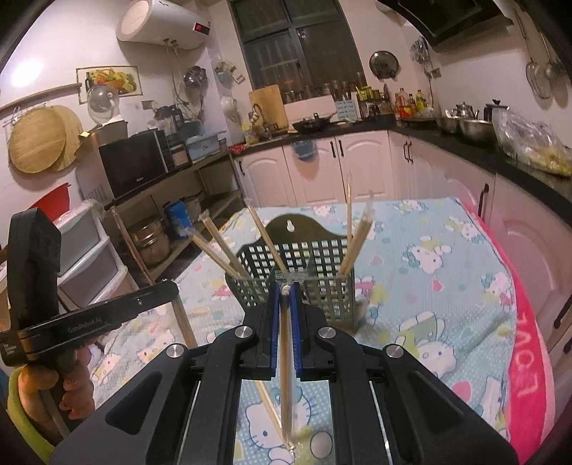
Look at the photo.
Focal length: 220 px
Seen from the camera, which is farther off, the spot at x=422, y=190 or the table near x=411, y=243?
A) the spot at x=422, y=190
B) the table near x=411, y=243
A

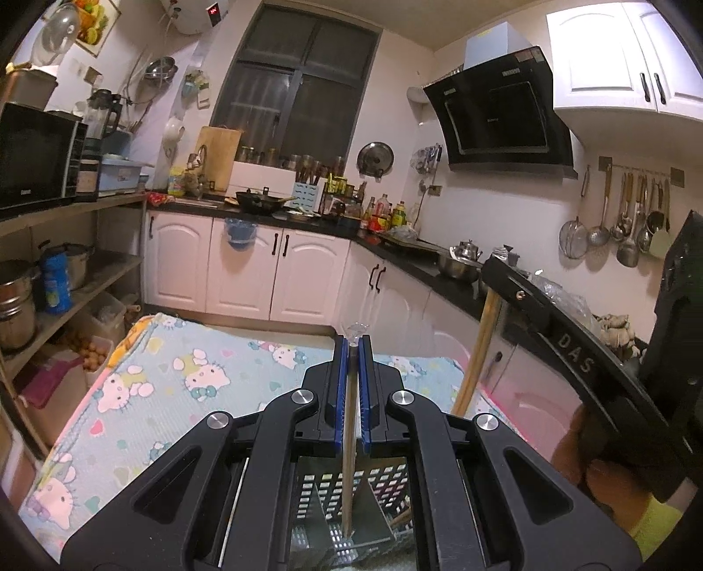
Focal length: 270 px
Seen from the camera, which is farther off, the cartoon-cat cloth near x=175, y=374 or the perforated holder near x=374, y=483?
A) the perforated holder
B) the cartoon-cat cloth
B

